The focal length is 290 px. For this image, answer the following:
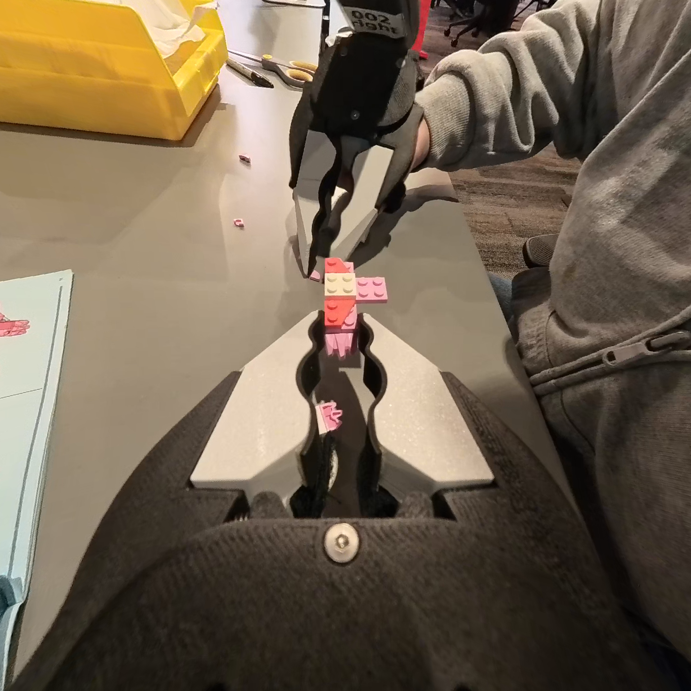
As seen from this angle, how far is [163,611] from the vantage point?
43mm

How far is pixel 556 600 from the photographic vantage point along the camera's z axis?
44mm

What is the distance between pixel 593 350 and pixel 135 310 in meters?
0.287

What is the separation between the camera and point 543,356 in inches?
7.75

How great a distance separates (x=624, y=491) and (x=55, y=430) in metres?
0.295

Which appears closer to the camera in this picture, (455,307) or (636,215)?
(636,215)

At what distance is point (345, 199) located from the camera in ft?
0.957

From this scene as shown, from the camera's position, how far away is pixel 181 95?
0.286m

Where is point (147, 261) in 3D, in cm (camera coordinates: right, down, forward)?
(-15.5, -6.5, 22.7)

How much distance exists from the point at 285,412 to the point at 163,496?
0.104ft

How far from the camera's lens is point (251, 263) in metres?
0.238

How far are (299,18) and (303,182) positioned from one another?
0.824 metres

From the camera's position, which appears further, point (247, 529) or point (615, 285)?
point (615, 285)

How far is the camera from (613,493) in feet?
0.487

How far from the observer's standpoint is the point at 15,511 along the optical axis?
134 mm

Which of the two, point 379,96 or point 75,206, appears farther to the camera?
point 75,206

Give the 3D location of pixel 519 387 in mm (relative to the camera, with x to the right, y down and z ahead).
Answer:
(120, 29, 200)
